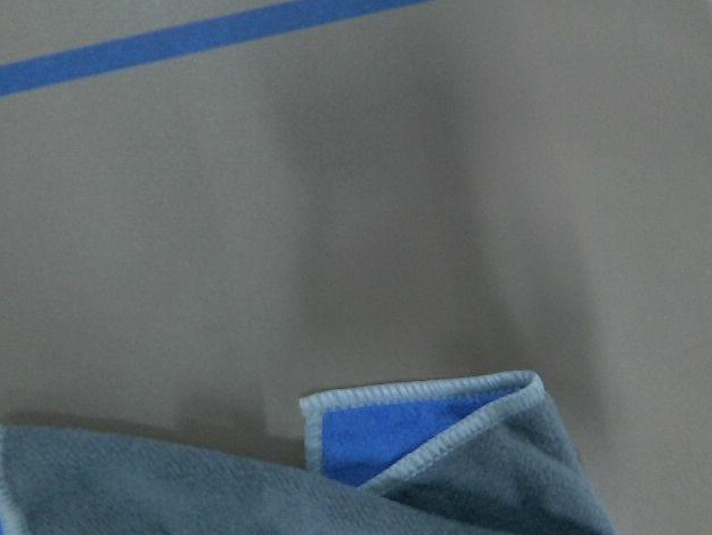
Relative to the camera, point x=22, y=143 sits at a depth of 0.176 m.
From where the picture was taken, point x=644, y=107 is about 0.184 m away.
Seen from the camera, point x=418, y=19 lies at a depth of 0.182 m.
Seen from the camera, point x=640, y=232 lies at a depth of 0.184 m.
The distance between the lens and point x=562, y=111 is 0.183 m.
